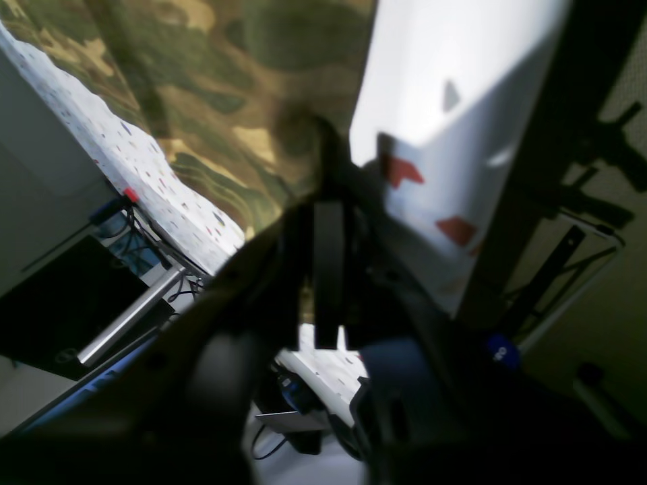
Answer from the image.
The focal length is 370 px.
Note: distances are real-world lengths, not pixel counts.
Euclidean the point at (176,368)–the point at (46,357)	54.5 inches
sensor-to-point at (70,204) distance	29.8 inches
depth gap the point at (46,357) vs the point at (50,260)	13.9 inches
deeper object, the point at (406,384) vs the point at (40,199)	the point at (40,199)
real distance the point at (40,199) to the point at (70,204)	2.1 inches
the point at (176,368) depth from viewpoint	2.4 inches
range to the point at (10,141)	25.6 inches
